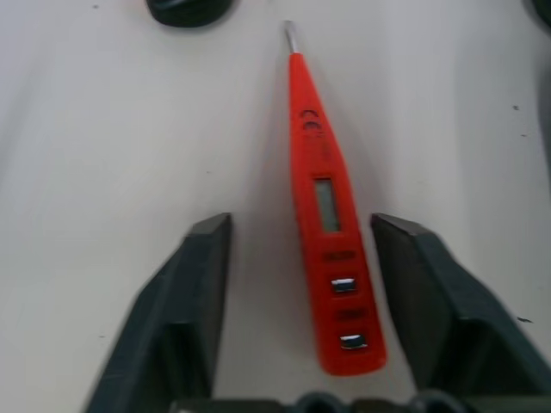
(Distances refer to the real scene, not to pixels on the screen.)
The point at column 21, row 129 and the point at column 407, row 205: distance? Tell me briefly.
Roughly 12.7 centimetres in a straight line.
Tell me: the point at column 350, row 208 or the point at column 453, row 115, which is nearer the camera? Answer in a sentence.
The point at column 350, row 208 is closest.
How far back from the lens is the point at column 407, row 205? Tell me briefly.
Roughly 10.9 centimetres.
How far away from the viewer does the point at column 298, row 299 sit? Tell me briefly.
Somewhere near 9.7 centimetres.
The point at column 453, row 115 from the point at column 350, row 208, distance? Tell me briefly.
roughly 6.2 centimetres
